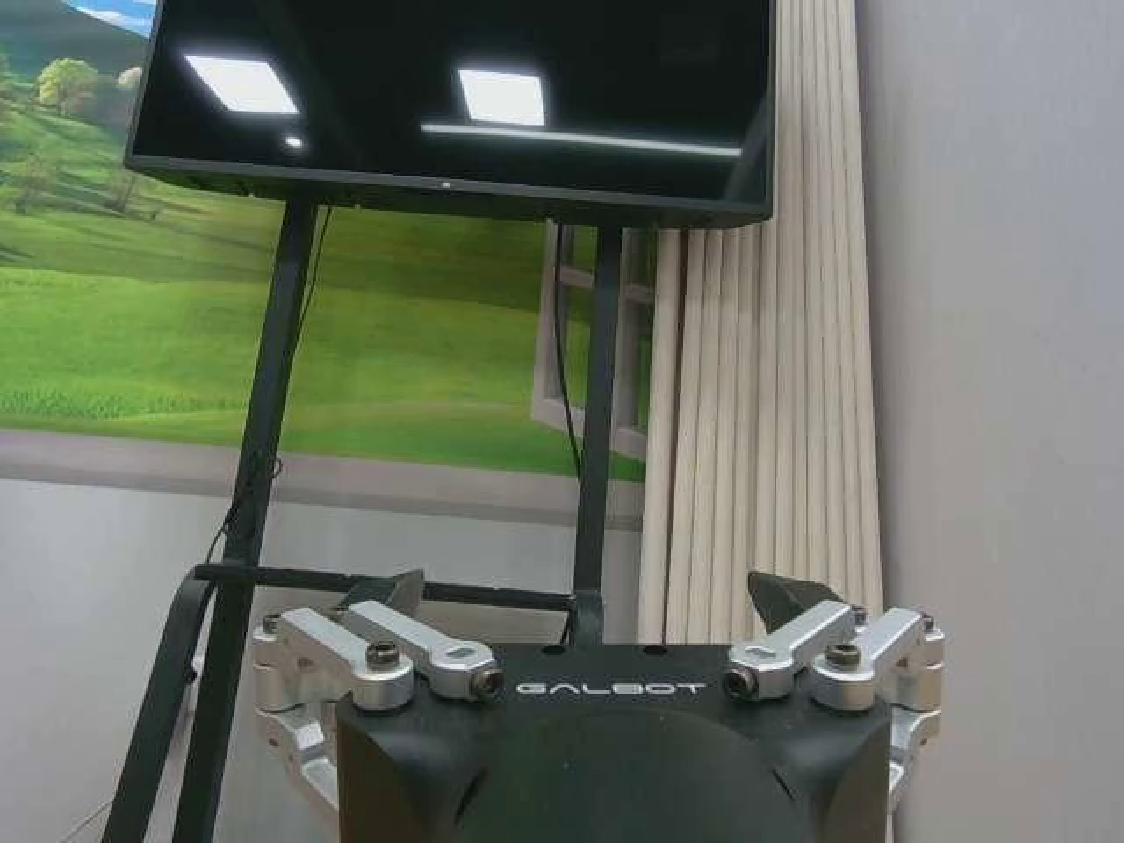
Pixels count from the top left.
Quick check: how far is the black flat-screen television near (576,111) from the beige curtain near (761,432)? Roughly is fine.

roughly 0.57m

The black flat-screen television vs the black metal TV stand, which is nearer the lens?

the black metal TV stand

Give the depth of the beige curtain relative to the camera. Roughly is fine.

roughly 1.07m

